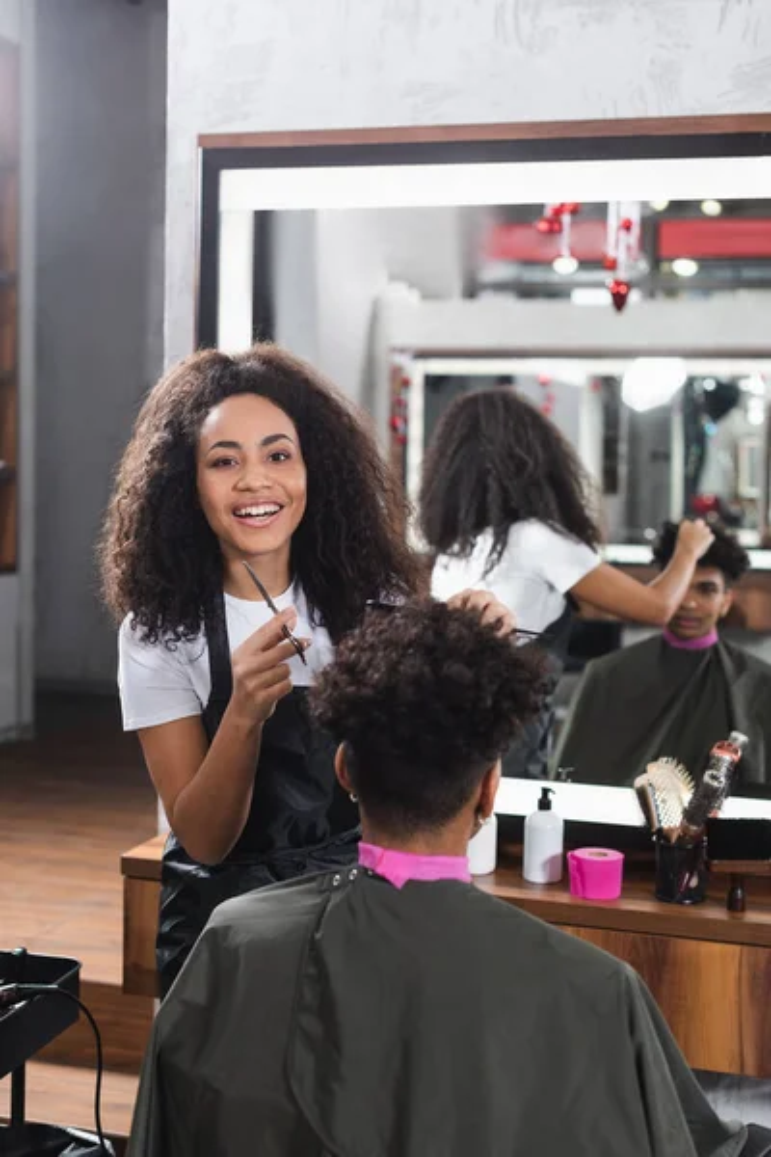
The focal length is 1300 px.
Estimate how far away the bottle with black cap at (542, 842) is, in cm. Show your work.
Opposite edges: (542, 787), (542, 886)
Real span ≈ 16.6 cm
Apparent span = 886 - 787 = 99 px
Distance = focal length × real span / apparent span = 1300 × 16.6 / 99 = 218.0 cm
